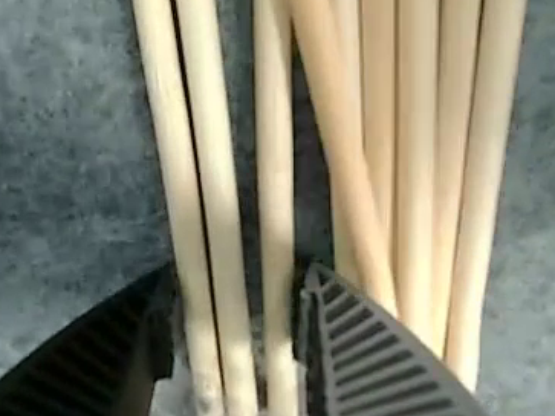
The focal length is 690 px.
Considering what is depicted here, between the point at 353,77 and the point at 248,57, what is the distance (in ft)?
0.053

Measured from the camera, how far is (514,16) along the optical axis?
100 millimetres

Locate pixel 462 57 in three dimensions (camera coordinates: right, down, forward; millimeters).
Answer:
(27, -22, 103)

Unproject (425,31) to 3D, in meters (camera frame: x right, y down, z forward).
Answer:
(0.021, -0.026, 0.101)

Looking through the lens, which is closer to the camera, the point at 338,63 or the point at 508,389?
the point at 338,63

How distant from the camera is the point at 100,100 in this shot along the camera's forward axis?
0.347 ft

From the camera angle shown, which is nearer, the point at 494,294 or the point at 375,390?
the point at 375,390

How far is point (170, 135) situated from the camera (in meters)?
0.106

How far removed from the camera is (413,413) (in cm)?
9.1

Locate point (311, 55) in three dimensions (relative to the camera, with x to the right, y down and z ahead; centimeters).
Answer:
(0.5, -2.2, 10.1)

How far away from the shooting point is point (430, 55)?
0.338ft

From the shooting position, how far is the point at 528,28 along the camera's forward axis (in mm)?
102

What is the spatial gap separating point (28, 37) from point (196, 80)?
0.087 ft

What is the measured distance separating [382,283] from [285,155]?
0.027 meters

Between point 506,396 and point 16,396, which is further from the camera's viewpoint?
point 506,396

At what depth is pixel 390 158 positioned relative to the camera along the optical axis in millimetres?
111

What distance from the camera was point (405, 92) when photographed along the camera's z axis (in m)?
0.106

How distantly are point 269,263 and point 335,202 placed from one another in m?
0.015

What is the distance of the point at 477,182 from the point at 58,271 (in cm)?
7.1

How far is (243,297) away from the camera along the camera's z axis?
121 millimetres
